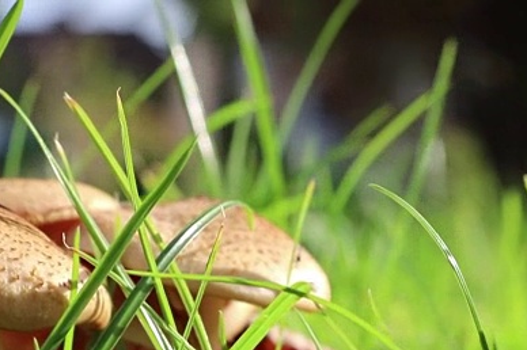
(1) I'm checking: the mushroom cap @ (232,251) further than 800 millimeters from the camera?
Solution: No.
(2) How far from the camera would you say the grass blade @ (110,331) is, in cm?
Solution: The depth of the grass blade @ (110,331) is 30.0 centimeters.
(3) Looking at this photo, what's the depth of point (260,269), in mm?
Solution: In this image, the depth of point (260,269) is roughly 376 millimeters.
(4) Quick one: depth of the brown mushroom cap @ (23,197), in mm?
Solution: The estimated depth of the brown mushroom cap @ (23,197) from the camera is 388 millimeters.
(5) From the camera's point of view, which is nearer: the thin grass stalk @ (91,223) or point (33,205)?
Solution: Between point (33,205) and the thin grass stalk @ (91,223), the nearer to the camera turns out to be the thin grass stalk @ (91,223).
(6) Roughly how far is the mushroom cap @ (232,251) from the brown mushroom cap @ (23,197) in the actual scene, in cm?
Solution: The mushroom cap @ (232,251) and the brown mushroom cap @ (23,197) sit about 5.1 centimeters from each other.
